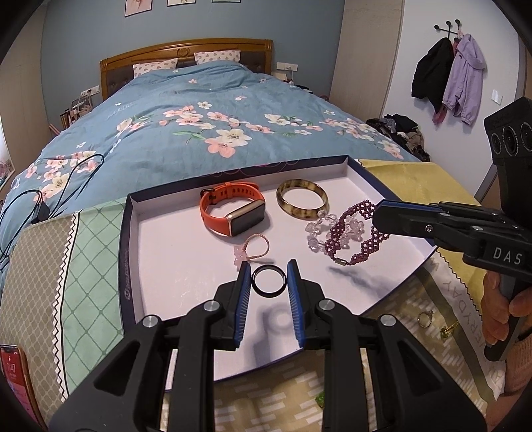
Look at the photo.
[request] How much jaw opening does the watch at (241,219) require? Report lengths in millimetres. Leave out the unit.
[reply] 62
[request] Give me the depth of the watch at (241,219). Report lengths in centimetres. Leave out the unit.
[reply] 18.5
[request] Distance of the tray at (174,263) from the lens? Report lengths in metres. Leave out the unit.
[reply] 0.165
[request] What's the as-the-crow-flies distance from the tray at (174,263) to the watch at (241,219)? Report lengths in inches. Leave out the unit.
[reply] 2.9
